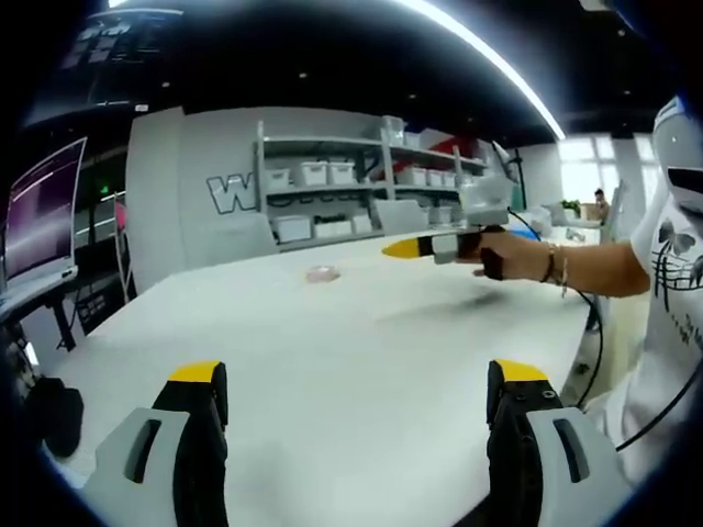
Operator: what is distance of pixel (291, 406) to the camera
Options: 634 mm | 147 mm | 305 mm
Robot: 147 mm
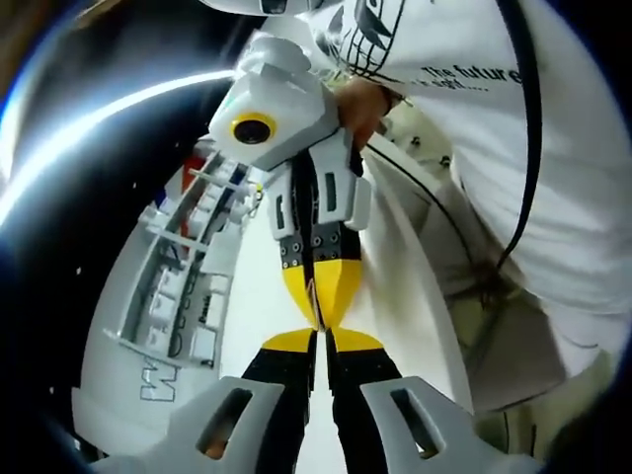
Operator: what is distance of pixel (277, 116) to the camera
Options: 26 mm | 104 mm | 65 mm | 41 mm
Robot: 104 mm
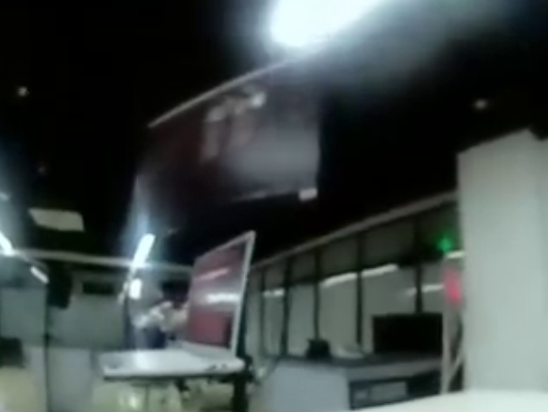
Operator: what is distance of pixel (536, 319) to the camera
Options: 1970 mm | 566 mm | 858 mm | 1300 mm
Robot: 1970 mm
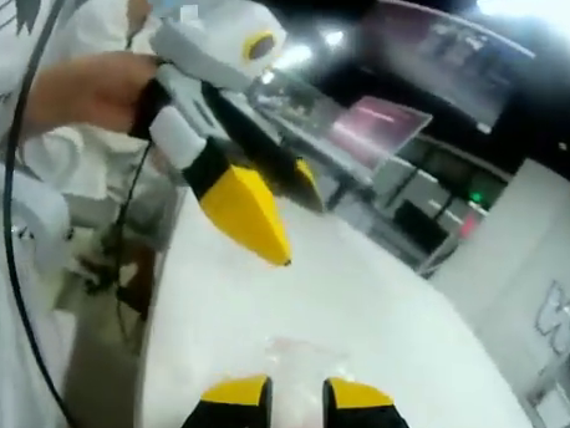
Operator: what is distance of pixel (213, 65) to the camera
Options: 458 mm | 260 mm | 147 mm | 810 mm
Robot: 147 mm
